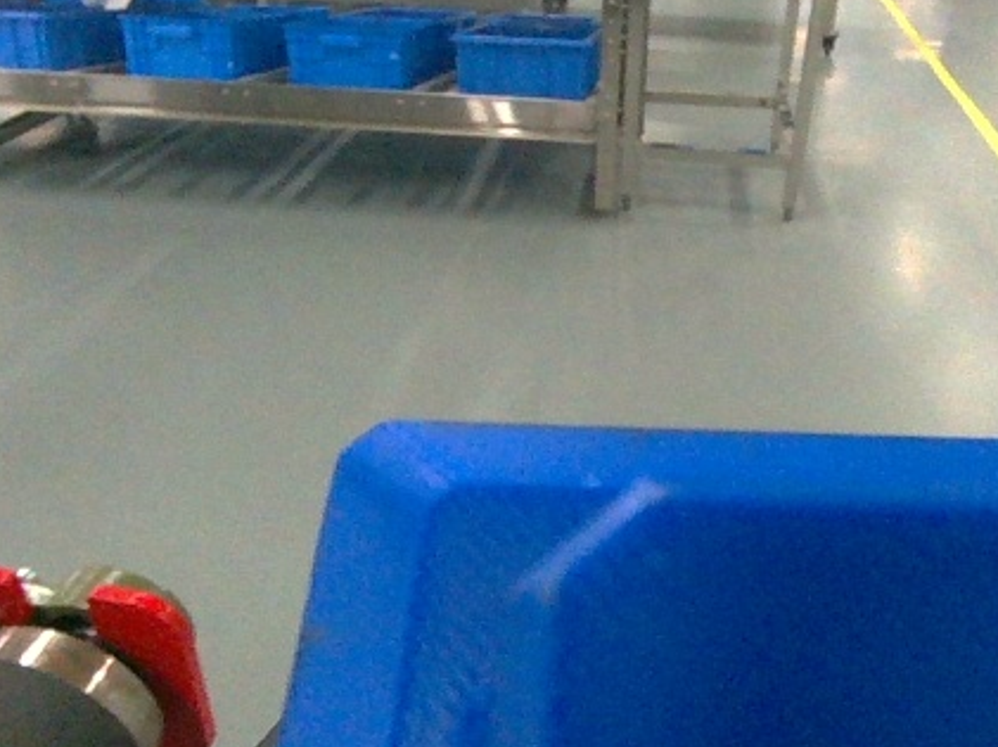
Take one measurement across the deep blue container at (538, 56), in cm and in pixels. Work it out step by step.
Physical span ≈ 35.8 cm
Opposite edges: (458, 56), (598, 56)
Apparent span = 598 − 458 = 140 px
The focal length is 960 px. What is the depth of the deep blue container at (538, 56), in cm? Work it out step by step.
Depth = focal length × physical span / apparent span = 960 × 35.8 / 140 = 245.5 cm
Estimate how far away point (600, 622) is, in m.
0.055
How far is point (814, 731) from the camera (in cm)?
5.9
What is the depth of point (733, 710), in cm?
5.8
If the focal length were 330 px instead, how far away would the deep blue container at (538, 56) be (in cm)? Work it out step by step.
Depth = focal length × physical span / apparent span = 330 × 35.8 / 140 = 84.4 cm
